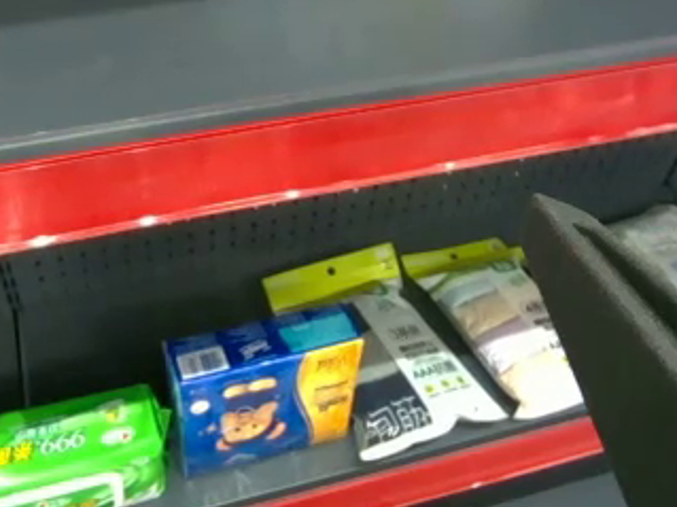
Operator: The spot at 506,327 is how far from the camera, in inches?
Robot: Estimated at 30.5 inches.
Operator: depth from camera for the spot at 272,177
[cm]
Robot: It's roughly 33.5 centimeters from the lens.
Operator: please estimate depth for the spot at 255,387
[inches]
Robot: The spot at 255,387 sits about 22.3 inches away.
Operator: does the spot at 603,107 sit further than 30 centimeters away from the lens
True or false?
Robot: True
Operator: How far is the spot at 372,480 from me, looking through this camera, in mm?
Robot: Depth: 643 millimeters.
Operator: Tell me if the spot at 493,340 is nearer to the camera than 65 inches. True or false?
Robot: True
